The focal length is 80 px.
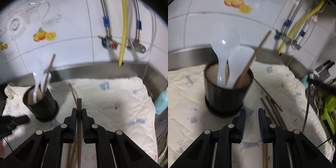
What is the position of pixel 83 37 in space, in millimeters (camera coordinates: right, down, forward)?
(2, -177, 268)

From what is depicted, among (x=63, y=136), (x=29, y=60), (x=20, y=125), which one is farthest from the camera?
(x=29, y=60)

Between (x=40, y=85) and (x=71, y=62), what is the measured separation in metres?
0.161

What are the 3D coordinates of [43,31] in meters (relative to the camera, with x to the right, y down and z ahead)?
(-0.151, -0.209, 0.227)

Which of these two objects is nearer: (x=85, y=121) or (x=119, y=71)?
(x=85, y=121)

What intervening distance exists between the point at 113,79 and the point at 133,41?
0.201 meters

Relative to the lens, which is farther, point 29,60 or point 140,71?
point 140,71

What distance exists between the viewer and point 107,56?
32.4 centimetres

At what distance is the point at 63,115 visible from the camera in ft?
0.897

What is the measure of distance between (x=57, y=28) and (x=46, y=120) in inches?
13.85

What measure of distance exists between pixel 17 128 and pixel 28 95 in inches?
7.04

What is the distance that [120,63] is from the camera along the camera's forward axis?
12.59 inches

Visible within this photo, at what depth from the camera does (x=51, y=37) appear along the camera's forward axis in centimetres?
25.2

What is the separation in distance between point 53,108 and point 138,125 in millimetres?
319

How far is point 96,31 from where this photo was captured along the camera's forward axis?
0.831 ft

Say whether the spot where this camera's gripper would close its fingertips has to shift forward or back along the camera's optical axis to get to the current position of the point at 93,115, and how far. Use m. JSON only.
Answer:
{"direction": "forward", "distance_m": 0.137}

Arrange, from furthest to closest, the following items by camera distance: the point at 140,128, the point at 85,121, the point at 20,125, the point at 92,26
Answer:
the point at 92,26 → the point at 140,128 → the point at 20,125 → the point at 85,121

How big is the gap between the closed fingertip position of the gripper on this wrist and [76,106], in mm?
182

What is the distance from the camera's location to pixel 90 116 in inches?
10.34

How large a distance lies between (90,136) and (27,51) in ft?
1.262

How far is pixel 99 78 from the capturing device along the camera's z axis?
1.191 ft

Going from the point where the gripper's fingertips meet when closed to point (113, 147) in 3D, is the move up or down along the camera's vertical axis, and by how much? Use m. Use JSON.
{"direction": "down", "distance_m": 0.017}

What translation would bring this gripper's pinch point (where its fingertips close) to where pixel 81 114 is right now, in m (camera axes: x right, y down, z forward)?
(0.004, 0.000, -0.014)

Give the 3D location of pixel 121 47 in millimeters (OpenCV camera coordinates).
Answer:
(159, -157, 284)

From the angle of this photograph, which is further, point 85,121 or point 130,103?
point 130,103

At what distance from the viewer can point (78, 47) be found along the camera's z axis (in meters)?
0.292

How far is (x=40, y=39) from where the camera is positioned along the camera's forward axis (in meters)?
0.247
